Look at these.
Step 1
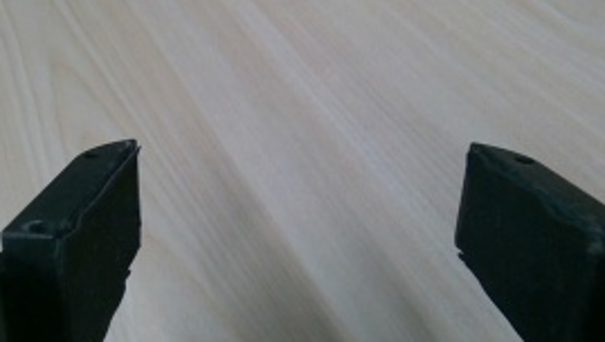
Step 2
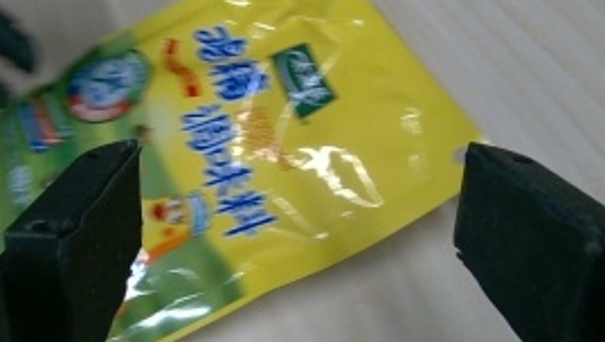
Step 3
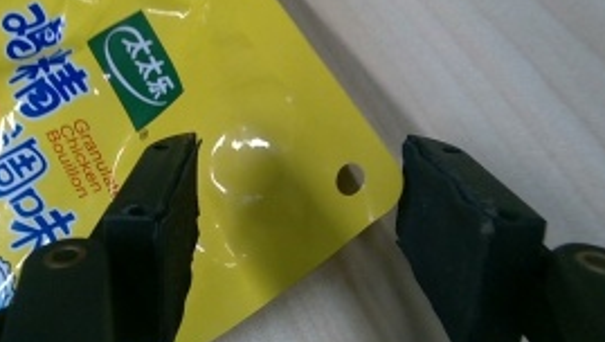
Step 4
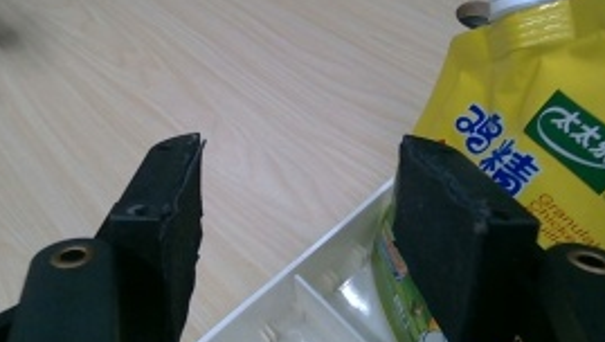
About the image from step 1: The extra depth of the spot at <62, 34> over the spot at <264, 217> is 4.1 centimetres.
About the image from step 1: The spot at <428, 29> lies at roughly 17.5 centimetres from the camera.
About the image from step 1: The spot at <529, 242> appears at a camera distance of 8.2 centimetres.
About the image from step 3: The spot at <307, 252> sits 12.5 centimetres from the camera.
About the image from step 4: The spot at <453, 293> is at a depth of 8.1 centimetres.
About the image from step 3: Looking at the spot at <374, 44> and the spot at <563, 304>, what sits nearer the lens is the spot at <563, 304>.
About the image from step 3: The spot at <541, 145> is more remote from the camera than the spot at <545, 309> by 5.4 centimetres.
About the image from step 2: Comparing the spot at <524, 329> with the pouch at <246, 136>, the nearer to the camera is the spot at <524, 329>.
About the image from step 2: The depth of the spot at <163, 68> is 21.5 centimetres.
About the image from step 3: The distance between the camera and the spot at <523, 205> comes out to 7.5 centimetres.
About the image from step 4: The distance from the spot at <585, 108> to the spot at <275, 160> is 23.4 centimetres.
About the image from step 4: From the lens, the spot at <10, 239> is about 33.5 centimetres away.
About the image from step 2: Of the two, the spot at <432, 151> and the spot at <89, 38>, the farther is the spot at <89, 38>.
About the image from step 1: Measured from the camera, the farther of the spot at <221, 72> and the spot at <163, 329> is the spot at <221, 72>.
